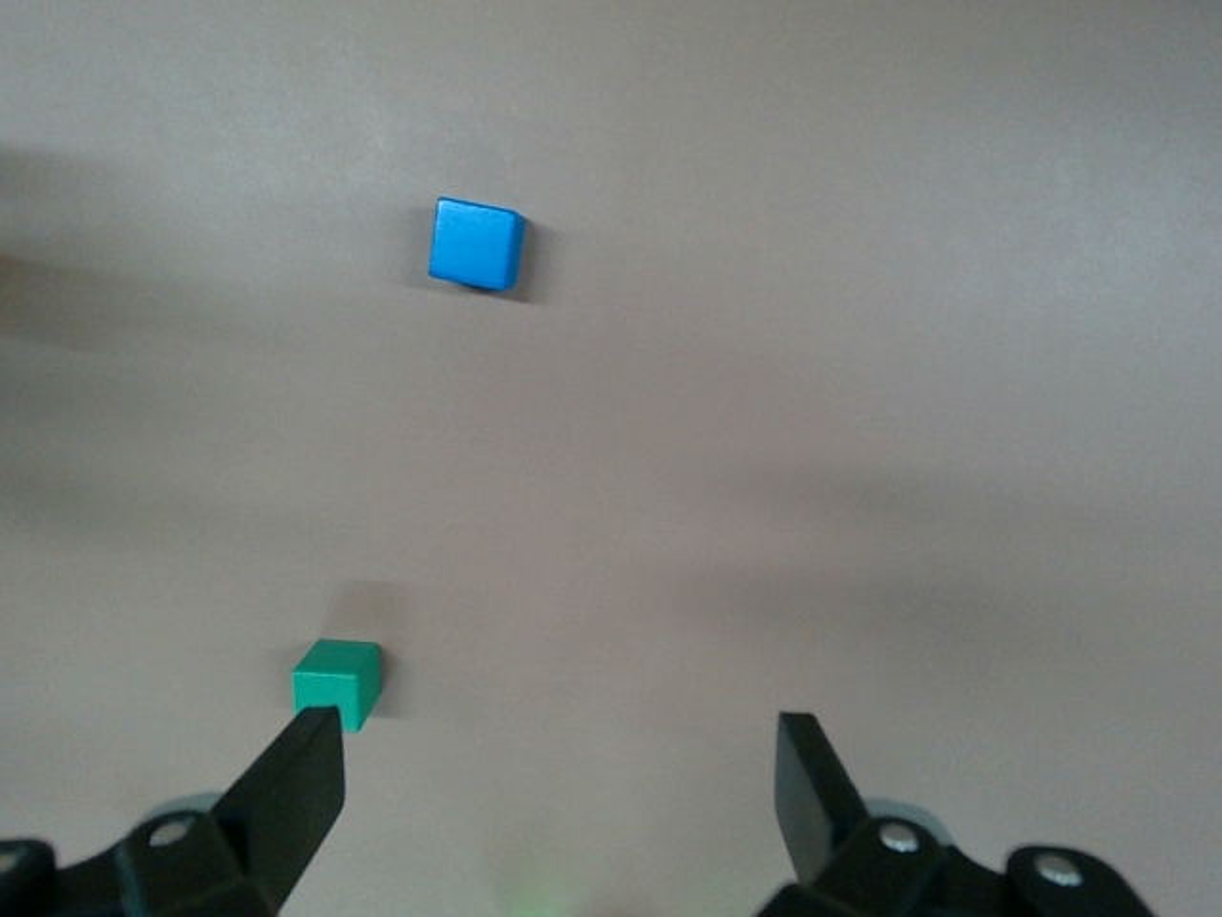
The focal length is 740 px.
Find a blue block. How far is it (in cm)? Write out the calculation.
Location: (478, 237)
Endpoints: (435, 237), (519, 252)
Apparent size = sqrt((519 - 435)^2 + (252 - 237)^2) = 85 px
True size: about 5.3 cm
Depth = focal length * true size / apparent size = 740 * 5.3 / 85 = 46.1 cm
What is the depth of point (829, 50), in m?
0.482
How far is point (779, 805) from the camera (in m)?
0.148
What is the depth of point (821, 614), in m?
0.578
